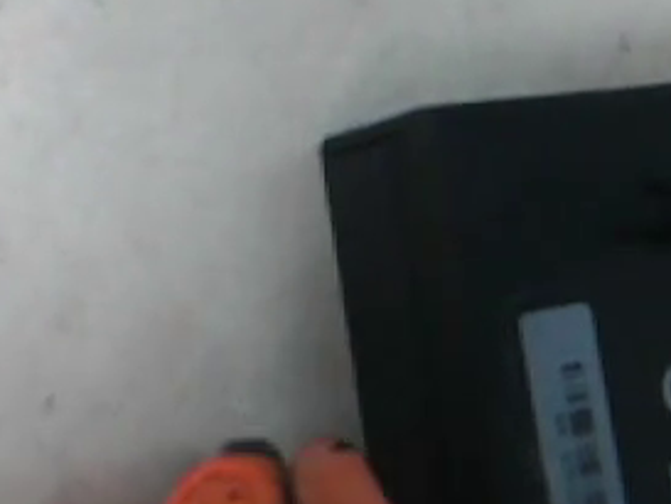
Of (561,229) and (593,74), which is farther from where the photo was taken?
(593,74)

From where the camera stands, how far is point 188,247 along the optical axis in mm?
126

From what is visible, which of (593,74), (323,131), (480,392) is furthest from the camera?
(593,74)

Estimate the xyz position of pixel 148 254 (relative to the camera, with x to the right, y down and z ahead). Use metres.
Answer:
(-0.019, 0.000, 0.123)

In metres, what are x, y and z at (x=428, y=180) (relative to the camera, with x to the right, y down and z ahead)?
(0.009, -0.007, 0.111)

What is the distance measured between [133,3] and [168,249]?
0.026 metres

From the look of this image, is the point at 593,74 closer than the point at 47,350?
No

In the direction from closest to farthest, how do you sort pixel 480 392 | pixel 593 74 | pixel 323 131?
pixel 480 392, pixel 323 131, pixel 593 74

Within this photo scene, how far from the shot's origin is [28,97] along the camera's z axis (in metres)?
0.118

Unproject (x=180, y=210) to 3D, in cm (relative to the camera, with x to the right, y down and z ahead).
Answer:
(-1.6, -0.4, 12.6)

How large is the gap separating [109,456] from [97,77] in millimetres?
38

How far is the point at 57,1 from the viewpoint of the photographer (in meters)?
0.121

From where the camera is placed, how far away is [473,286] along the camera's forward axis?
4.38 inches

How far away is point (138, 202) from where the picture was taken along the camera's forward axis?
12.3 cm

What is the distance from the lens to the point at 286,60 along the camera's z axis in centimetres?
13.3

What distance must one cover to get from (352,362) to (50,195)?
0.037 m

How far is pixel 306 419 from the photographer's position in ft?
0.429

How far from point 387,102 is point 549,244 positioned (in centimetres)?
3.2

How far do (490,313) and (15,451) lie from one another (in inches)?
1.84

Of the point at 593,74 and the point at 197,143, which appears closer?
the point at 197,143

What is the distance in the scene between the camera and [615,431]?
117 mm

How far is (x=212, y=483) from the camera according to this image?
104 millimetres

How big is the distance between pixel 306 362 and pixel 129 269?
0.022 metres
